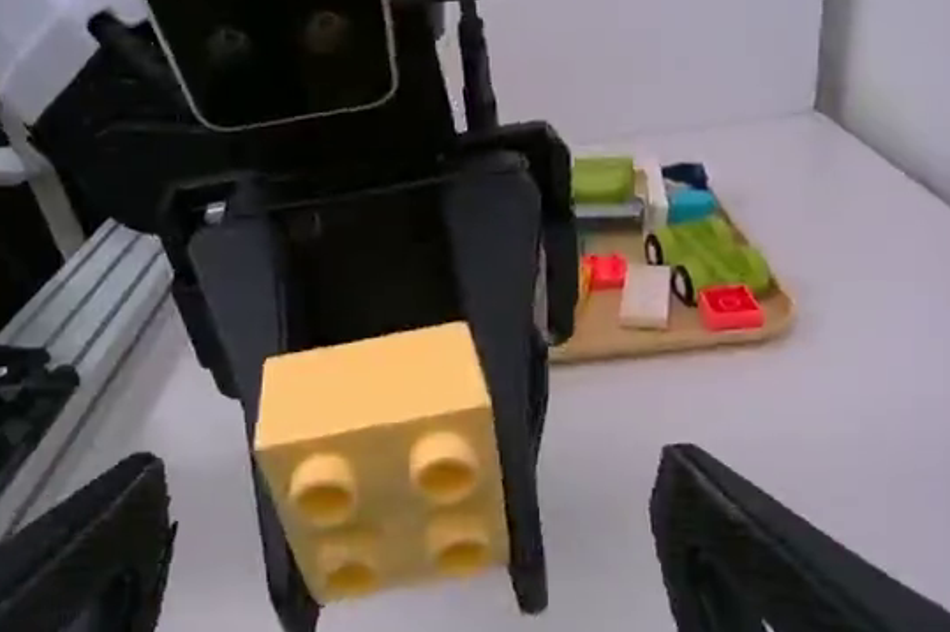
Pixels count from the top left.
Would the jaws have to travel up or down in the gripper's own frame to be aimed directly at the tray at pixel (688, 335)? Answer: Shift down.
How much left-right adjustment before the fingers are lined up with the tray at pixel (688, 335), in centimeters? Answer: My estimate is 18.4 centimeters right.
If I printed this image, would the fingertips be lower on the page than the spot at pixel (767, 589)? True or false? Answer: False.
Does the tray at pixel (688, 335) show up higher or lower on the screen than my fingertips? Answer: The tray at pixel (688, 335) is higher in the photo.
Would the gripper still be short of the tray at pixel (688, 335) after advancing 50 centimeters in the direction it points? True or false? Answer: False.
